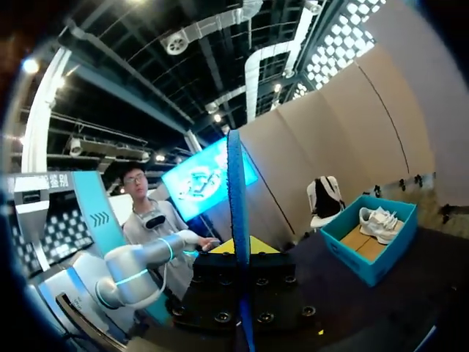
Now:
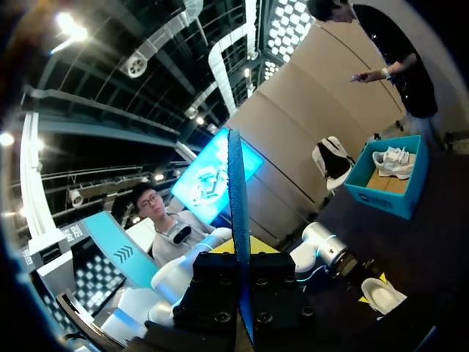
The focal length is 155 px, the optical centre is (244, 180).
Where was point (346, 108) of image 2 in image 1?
[357, 153]
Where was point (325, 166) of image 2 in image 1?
[315, 203]
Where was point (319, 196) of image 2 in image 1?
[301, 230]
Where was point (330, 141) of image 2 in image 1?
[328, 180]
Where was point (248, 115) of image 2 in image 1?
[258, 129]
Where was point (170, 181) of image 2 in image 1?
[169, 165]
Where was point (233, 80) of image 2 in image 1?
[262, 90]
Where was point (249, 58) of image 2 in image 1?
[284, 75]
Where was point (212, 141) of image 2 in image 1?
[217, 143]
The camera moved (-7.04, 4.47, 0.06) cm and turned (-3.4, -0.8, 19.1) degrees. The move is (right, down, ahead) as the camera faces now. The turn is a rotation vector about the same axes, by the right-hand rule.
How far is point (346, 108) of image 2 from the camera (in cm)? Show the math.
Same point in image 1: (357, 153)
Lens distortion: too large to triangulate
Estimated depth ≈ 182.0 cm
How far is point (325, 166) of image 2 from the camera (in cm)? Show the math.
Same point in image 1: (315, 203)
Lens distortion: too large to triangulate
Estimated depth ≈ 168.1 cm
